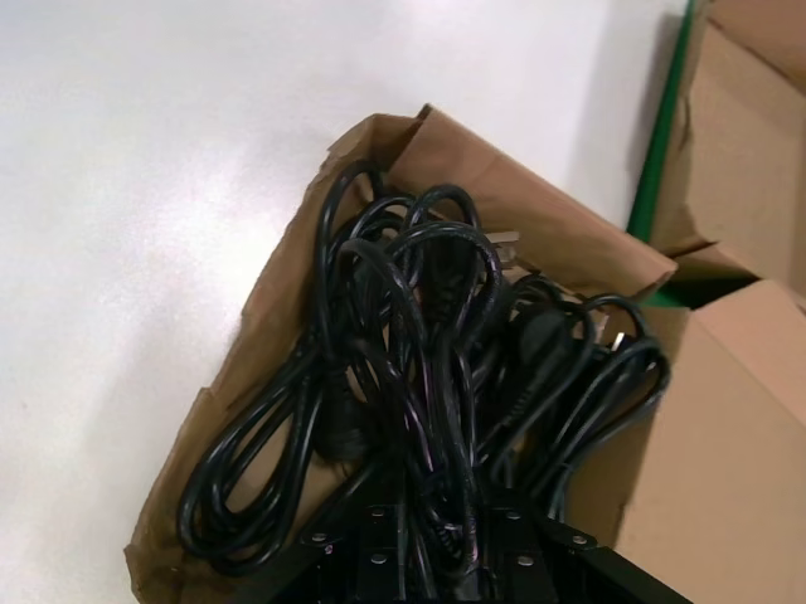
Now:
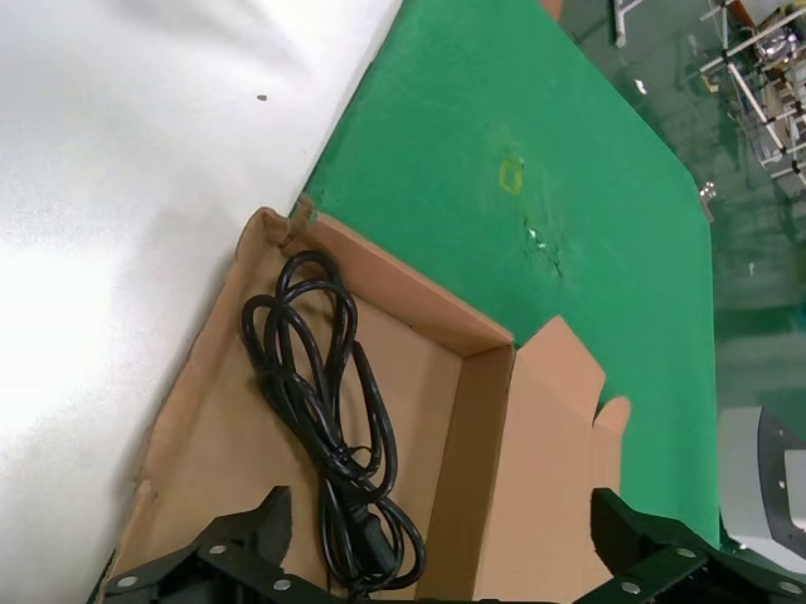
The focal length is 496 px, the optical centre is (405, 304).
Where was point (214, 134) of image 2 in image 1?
out of view
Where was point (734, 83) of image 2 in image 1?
out of view
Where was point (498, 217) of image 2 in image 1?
out of view
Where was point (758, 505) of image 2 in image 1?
out of view
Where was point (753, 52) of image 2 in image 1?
out of view
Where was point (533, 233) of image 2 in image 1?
out of view
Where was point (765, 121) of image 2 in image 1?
out of view
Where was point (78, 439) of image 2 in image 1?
[604, 129]
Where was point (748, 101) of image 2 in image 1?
out of view
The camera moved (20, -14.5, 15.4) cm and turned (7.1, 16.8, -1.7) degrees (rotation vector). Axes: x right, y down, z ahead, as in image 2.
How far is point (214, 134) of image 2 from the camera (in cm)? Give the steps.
In image 1: out of view, so can't triangulate
Estimated depth ≈ 33.1 cm
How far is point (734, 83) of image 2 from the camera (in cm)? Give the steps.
In image 1: out of view, so can't triangulate
Estimated depth ≈ 405.8 cm
